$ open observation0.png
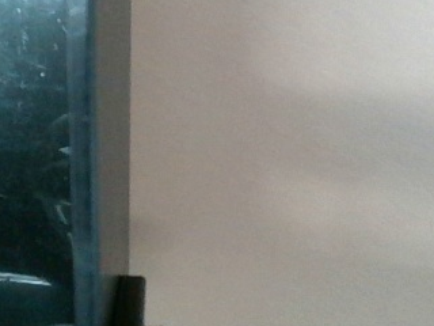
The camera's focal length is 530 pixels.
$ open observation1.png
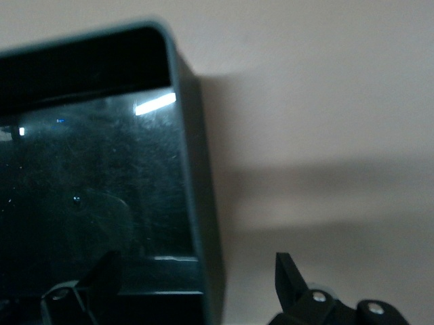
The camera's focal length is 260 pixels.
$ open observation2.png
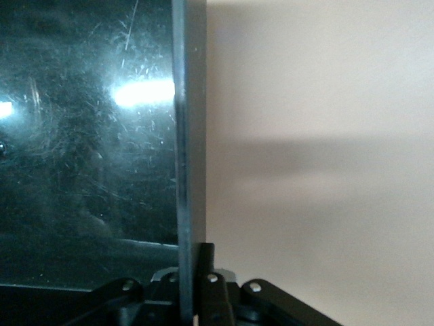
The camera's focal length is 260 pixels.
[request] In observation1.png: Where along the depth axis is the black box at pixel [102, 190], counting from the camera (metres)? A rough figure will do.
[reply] 0.27 m.
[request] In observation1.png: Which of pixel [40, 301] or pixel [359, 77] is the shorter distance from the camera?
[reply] Pixel [359, 77].
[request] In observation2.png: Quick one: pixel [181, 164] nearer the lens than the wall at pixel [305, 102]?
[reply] Yes.
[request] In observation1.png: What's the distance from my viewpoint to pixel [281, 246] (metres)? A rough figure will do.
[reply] 0.25 m.
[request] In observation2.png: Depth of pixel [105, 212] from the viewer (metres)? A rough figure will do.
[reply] 0.19 m.
